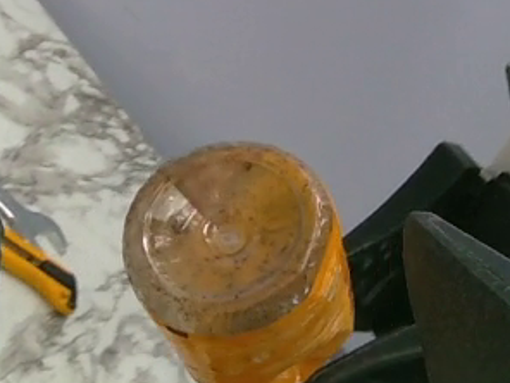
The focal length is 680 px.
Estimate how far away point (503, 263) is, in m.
0.11
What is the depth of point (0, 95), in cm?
67.3
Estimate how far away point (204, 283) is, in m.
0.18
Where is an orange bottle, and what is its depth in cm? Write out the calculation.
Pixel: (231, 237)
Edge pixels: (149, 311), (340, 227)
Apparent size = √((340 − 149)² + (311 − 227)²) = 209 px
Physical size ≈ 5.8 cm
Depth = focal length × physical size ÷ apparent size = 680 × 5.8 ÷ 209 = 18.9 cm
